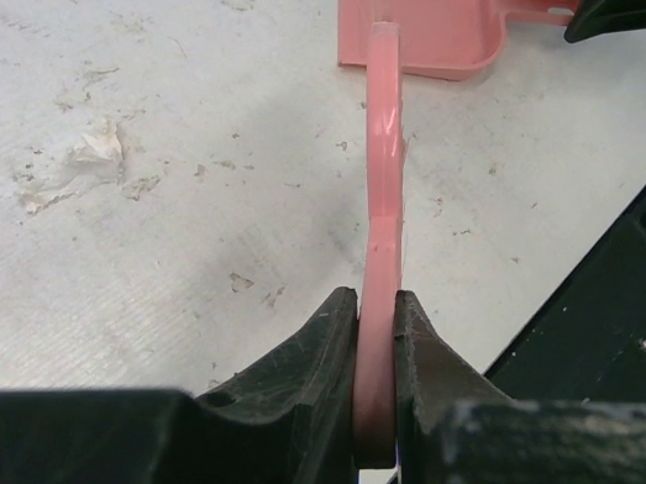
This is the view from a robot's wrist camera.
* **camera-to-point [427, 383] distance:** 8.1 centimeters
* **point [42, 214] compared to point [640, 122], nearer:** point [42, 214]
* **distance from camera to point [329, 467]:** 7.2 centimeters
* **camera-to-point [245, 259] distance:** 32.9 centimeters
